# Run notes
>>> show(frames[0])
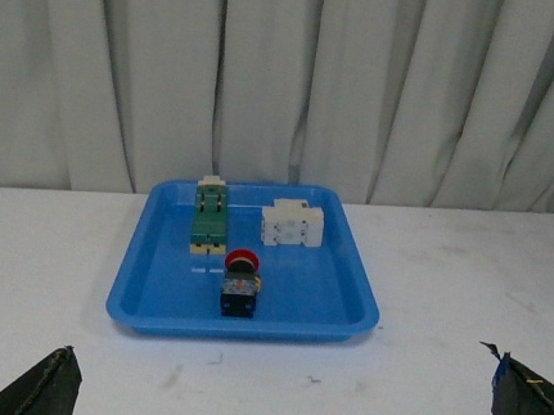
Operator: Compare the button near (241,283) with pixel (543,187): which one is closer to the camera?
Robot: The button near (241,283)
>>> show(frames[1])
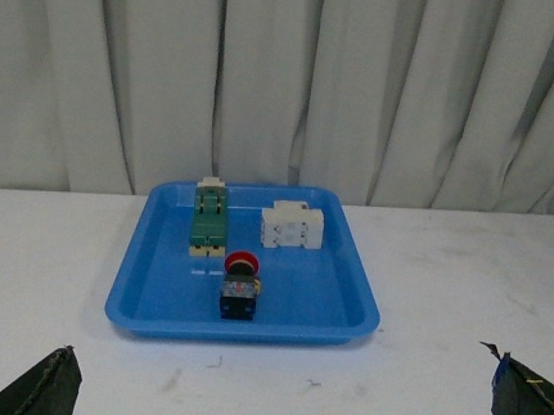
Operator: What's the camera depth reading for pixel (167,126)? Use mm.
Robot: 677mm
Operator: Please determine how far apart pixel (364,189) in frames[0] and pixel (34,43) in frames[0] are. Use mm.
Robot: 475mm
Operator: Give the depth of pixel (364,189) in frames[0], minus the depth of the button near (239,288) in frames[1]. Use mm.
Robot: 248mm
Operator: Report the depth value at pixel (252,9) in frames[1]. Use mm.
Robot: 606mm
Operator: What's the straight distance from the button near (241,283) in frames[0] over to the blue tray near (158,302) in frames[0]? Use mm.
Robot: 91mm
